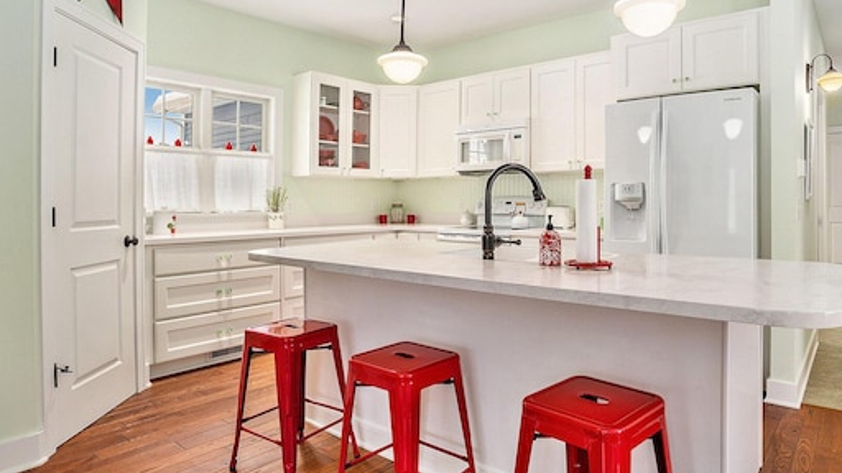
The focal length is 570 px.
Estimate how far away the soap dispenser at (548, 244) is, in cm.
200.4
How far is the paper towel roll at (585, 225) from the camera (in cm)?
188.8
